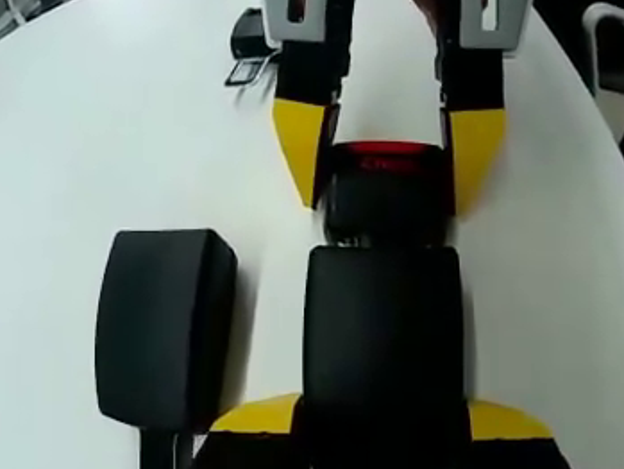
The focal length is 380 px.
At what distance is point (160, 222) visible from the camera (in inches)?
7.03

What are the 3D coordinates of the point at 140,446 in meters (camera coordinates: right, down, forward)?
(-0.068, 0.079, 0.116)

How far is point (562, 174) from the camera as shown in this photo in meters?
0.162

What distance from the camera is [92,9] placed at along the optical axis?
40.5 centimetres

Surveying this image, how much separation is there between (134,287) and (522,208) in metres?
0.168

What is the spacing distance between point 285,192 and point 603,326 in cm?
15.5

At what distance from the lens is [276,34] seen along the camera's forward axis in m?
0.130

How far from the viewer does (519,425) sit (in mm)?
77

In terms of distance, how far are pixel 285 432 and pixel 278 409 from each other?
0.036 feet

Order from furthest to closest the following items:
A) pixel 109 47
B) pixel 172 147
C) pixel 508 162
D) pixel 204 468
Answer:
pixel 109 47, pixel 172 147, pixel 508 162, pixel 204 468

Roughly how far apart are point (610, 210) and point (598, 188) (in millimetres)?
14

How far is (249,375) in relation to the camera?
0.135 meters

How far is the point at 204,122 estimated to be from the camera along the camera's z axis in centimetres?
21.3

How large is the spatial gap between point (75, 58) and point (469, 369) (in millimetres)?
431

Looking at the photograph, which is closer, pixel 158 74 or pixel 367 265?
pixel 367 265

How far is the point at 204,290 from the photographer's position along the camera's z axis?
0.129 meters

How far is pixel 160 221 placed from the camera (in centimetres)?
17.9

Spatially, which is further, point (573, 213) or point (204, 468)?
point (573, 213)

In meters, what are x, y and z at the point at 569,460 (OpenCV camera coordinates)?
(0.089, 0.086, 0.097)

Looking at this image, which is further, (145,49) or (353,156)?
(145,49)

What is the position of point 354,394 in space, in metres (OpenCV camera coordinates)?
(0.011, 0.044, 0.097)

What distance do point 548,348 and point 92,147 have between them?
0.915 ft

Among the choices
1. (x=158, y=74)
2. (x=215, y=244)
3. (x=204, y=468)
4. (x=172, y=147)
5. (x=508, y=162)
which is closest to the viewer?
(x=204, y=468)
